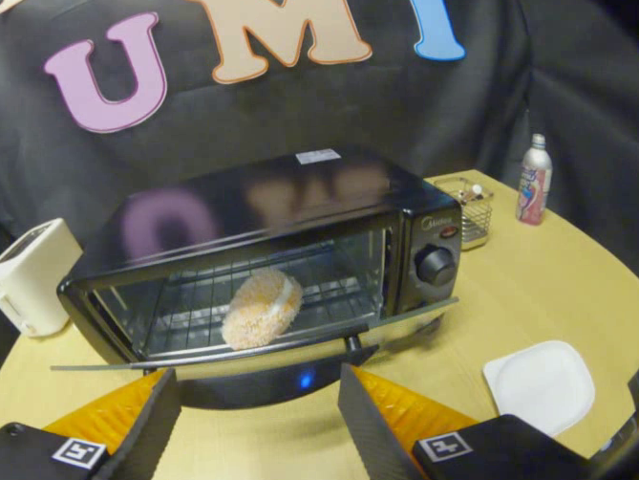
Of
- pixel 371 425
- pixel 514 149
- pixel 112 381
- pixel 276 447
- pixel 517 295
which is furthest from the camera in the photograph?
pixel 514 149

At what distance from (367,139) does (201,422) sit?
0.71 m

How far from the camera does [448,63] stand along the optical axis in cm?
62.5

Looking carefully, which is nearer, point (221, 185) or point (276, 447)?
point (276, 447)

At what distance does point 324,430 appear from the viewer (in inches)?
9.85

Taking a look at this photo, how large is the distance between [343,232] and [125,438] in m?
0.19

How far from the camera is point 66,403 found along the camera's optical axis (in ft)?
0.86

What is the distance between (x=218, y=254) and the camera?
0.680 ft

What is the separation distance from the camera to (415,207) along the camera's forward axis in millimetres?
229

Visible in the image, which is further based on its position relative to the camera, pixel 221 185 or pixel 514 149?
pixel 514 149

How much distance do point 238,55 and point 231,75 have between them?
0.05 meters

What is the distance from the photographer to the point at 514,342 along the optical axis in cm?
31.0

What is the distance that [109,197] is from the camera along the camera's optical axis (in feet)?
2.09

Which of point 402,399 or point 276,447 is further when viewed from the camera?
point 276,447

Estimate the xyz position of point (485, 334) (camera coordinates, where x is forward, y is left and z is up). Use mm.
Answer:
(333, -212, -127)

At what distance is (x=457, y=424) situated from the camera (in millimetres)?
84

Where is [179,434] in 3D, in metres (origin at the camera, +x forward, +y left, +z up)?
(0.245, 0.138, -0.238)

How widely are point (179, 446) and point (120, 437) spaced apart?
0.25 m

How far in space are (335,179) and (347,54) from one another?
48.9cm

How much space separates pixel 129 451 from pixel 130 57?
75.0cm

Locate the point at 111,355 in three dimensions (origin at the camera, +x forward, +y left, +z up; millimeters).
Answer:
(223, 187, -122)

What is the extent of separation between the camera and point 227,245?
0.21 m

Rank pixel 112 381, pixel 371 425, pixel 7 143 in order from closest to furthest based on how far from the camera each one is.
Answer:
1. pixel 371 425
2. pixel 112 381
3. pixel 7 143
